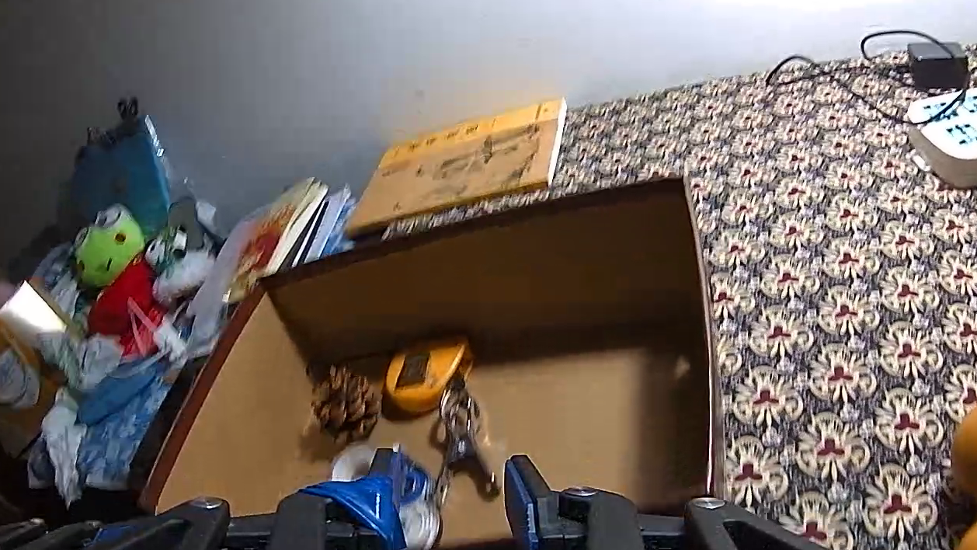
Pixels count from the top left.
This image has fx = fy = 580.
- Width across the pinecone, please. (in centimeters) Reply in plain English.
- Probably around 5.2cm.
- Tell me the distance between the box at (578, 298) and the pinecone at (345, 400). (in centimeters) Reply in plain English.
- Close to 17.3cm.
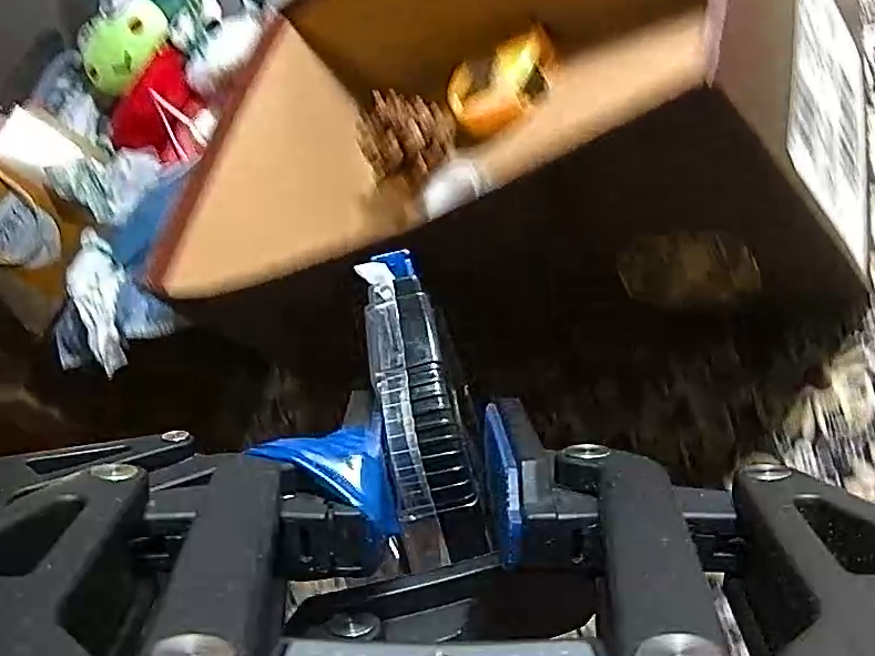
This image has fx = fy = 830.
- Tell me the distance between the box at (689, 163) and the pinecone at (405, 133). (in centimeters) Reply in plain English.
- Close to 25.9cm.
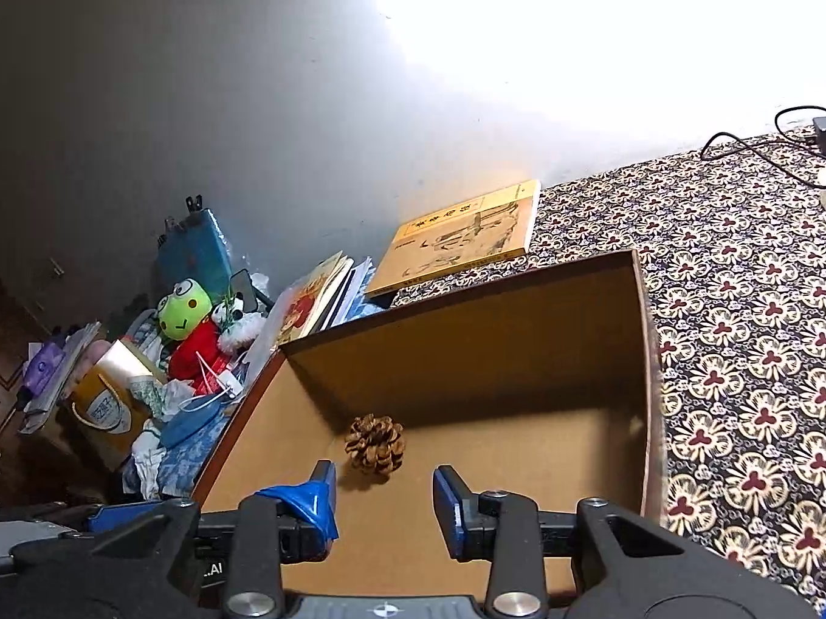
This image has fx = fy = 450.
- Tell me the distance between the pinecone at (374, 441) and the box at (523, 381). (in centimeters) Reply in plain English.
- Close to 13.0cm.
